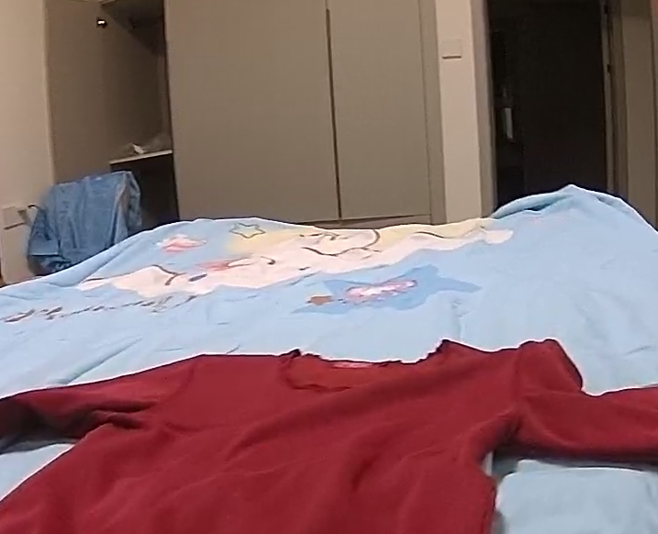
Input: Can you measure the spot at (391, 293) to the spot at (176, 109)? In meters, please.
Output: 2.55 m
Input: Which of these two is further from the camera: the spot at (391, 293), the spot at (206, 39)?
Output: the spot at (206, 39)
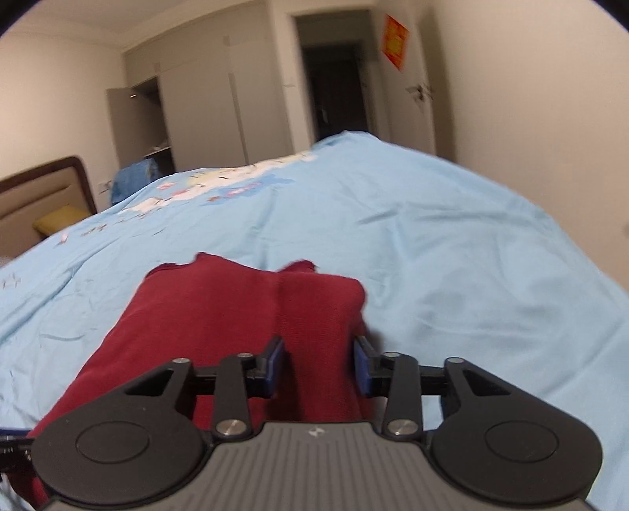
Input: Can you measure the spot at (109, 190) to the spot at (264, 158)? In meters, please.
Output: 1.60 m
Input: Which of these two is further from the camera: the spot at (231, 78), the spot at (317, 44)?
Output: the spot at (317, 44)
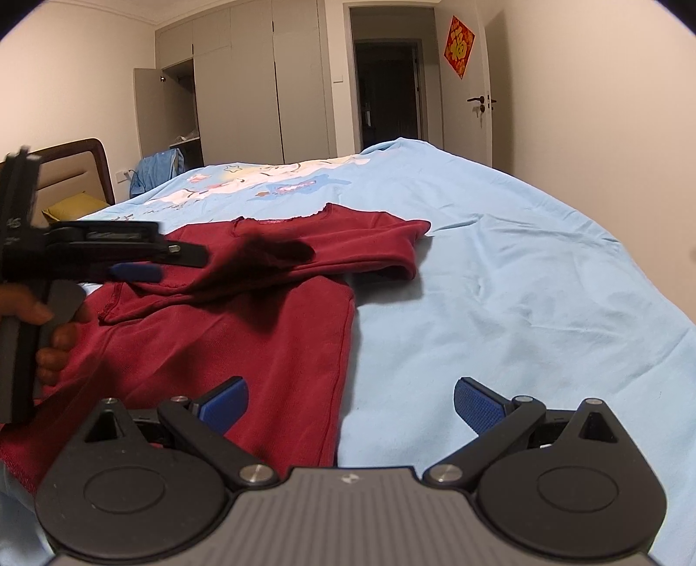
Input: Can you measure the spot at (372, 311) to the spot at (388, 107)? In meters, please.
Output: 4.37 m
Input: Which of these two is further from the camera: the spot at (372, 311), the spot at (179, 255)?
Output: the spot at (372, 311)
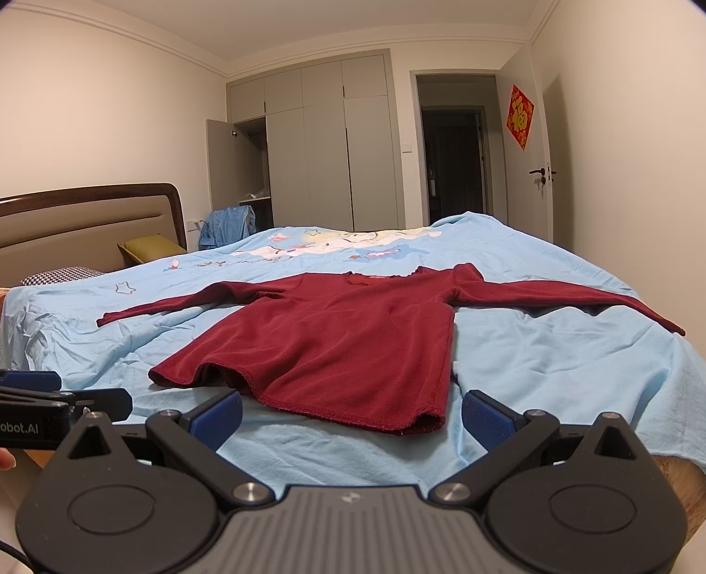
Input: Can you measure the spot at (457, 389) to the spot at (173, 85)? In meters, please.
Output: 3.27 m
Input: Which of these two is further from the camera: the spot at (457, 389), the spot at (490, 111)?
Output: the spot at (490, 111)
